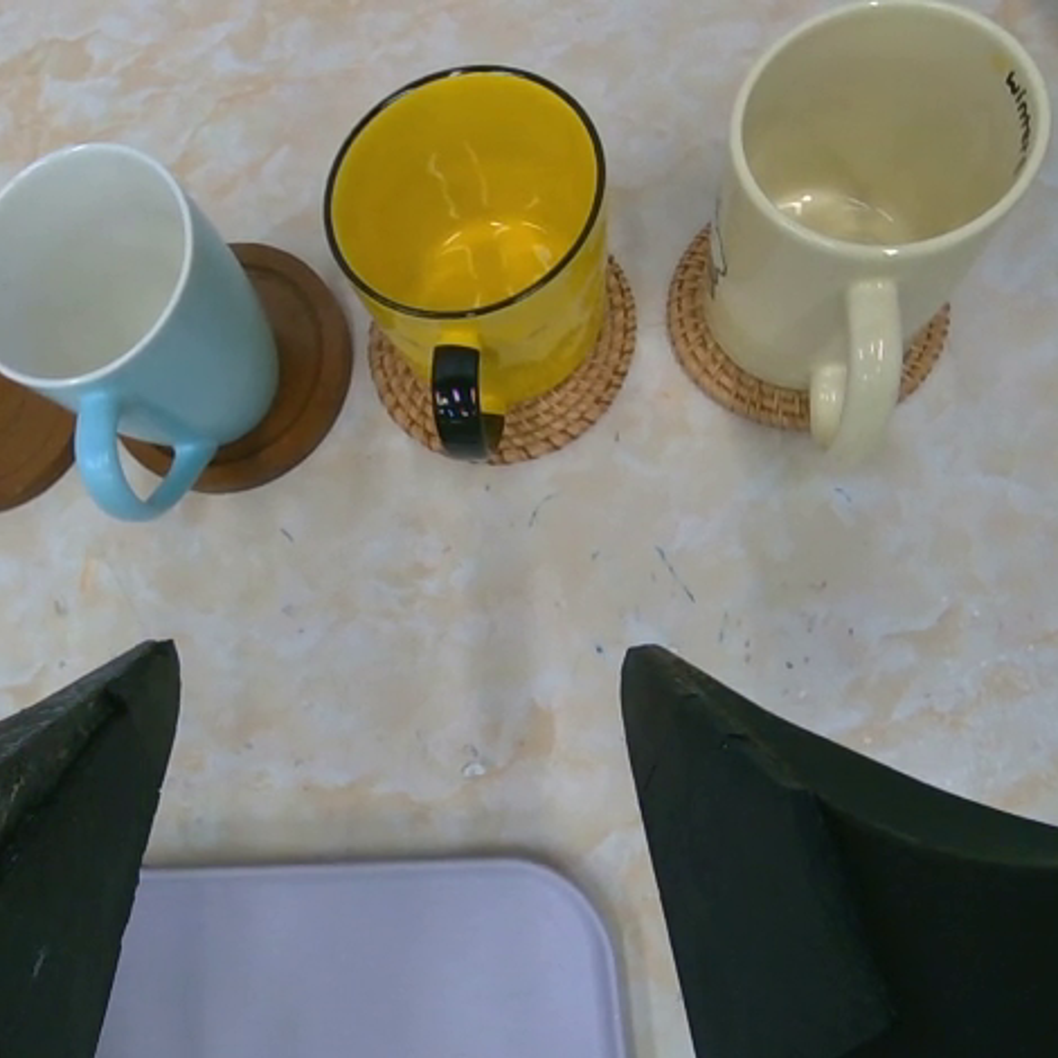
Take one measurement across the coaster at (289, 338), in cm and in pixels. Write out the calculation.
True size ≈ 9.8 cm
Edges: (264, 483), (300, 259)
Size in the image = √((300 − 264)² + (483 − 259)²) = 227 px
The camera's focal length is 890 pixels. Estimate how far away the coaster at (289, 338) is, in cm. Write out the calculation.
Depth = focal length × true size / size in the image = 890 × 9.8 / 227 = 38.4 cm
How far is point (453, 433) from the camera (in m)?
0.271
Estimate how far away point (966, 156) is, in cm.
25.7
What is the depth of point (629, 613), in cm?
32.2
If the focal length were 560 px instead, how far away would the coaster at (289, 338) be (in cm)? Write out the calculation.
Depth = focal length × true size / size in the image = 560 × 9.8 / 227 = 24.2 cm
